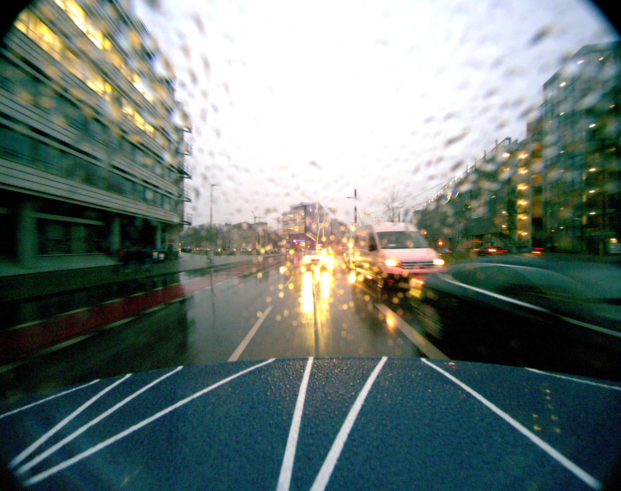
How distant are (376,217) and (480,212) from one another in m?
41.0

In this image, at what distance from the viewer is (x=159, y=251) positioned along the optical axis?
21.3 metres

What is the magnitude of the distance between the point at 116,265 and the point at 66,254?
11.1 feet

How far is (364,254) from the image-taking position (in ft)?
31.3

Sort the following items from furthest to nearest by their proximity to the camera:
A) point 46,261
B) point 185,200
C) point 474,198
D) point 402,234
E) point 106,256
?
point 474,198 → point 185,200 → point 106,256 → point 46,261 → point 402,234

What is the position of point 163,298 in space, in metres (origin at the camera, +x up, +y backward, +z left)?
(-1.77, -7.67, 5.20)

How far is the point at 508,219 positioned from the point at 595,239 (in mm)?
18941

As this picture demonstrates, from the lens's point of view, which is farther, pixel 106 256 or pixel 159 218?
pixel 159 218

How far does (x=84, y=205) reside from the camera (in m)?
14.2

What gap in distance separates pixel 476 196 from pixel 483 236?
1088 cm

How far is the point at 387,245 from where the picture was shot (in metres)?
9.03

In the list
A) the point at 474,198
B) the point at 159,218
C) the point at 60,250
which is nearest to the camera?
the point at 60,250

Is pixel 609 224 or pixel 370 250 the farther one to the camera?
pixel 609 224

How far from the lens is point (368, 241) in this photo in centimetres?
912

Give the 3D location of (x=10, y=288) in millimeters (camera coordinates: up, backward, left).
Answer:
(-1677, -8996, 12417)

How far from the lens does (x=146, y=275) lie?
13347mm

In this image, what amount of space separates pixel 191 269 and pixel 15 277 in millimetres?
8266

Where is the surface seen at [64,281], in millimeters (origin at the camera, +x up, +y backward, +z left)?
(-1641, -10731, 12175)

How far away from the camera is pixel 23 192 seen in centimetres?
1093

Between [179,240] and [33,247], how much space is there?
18.8 meters

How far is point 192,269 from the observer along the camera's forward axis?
17440 millimetres

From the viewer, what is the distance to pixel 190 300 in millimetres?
7322

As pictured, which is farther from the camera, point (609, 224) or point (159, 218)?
point (609, 224)
